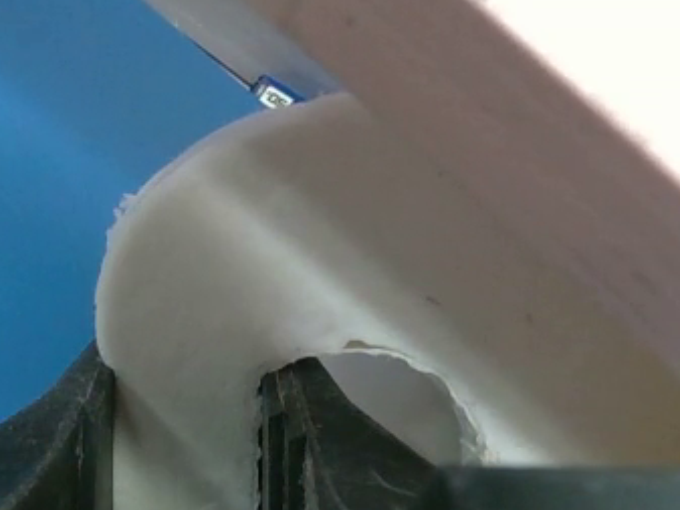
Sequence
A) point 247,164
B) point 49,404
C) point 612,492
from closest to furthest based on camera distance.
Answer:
point 612,492, point 49,404, point 247,164

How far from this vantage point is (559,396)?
13.6 cm

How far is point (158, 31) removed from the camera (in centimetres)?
35.5

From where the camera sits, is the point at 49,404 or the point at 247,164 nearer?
the point at 49,404

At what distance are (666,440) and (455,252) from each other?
47 mm

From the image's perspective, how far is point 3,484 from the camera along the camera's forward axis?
0.073 m

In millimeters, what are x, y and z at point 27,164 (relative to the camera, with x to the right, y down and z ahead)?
(-124, -36, 303)

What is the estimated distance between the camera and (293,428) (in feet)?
0.324

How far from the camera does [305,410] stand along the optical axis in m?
0.103

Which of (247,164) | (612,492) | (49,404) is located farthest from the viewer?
(247,164)

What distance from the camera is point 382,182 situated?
13.0 cm

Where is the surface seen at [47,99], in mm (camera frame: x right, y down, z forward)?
(-121, -64, 317)

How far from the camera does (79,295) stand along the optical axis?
0.293 m

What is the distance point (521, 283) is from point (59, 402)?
0.248 ft

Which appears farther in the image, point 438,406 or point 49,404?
point 438,406

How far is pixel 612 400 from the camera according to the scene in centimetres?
13.6

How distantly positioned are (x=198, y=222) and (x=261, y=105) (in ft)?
0.816

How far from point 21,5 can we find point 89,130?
0.066m

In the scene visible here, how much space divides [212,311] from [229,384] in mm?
13

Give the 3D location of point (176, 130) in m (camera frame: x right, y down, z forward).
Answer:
(-0.071, -0.054, 0.339)

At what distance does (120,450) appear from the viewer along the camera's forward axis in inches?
5.15

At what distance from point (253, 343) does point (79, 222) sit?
0.646ft
